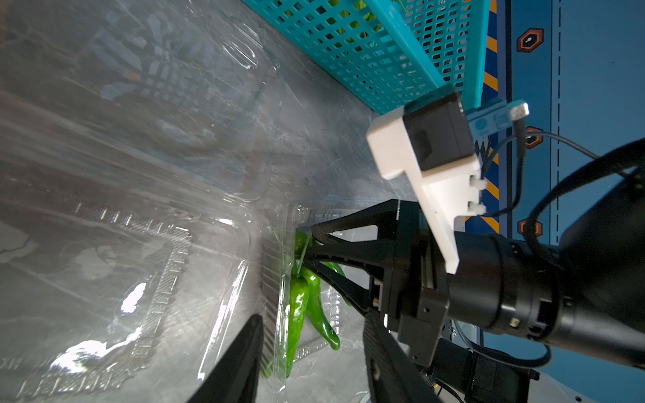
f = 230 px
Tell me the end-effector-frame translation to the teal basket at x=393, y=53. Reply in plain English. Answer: Measured from the fingertips in the gripper frame, the teal basket lies 2.3 in right, 4.0 in up and 5.4 in forward.
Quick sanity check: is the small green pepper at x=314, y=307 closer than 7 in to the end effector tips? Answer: Yes
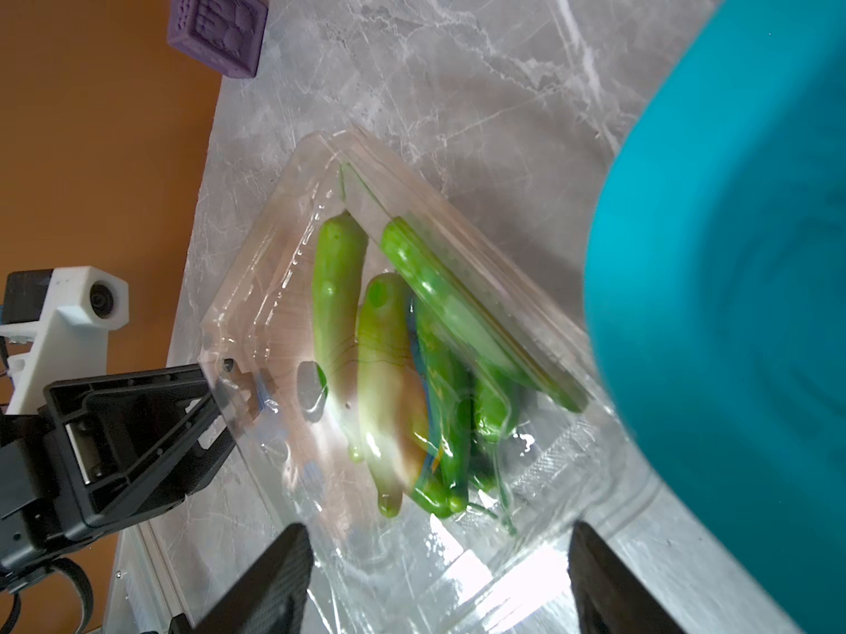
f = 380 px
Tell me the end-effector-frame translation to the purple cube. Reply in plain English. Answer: Measured from the fingertips in the gripper frame, the purple cube lies 7.3 in left, 6.1 in up and 12.4 in forward.
